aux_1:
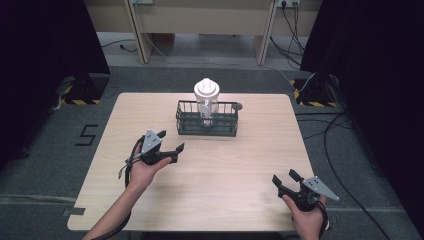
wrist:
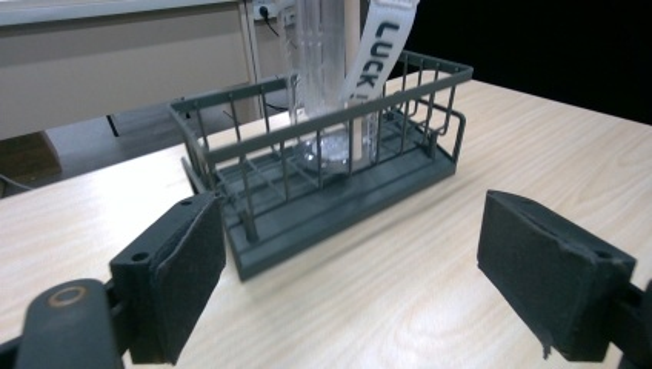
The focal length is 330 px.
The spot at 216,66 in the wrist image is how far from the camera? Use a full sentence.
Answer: Relative to the camera, the spot at 216,66 in the wrist image sits at a depth of 1543 mm.
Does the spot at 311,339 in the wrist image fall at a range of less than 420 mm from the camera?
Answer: yep
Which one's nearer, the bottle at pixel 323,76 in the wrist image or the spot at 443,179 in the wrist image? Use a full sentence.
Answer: Of the two, the bottle at pixel 323,76 in the wrist image and the spot at 443,179 in the wrist image, the one nearest the camera is the bottle at pixel 323,76 in the wrist image.
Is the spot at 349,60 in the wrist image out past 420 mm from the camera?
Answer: nope
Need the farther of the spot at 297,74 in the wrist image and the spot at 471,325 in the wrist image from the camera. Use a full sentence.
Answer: Of the spot at 297,74 in the wrist image and the spot at 471,325 in the wrist image, the camera is farther from the spot at 297,74 in the wrist image.
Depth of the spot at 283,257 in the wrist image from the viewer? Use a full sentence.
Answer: The z-distance from the camera to the spot at 283,257 in the wrist image is 252 mm.
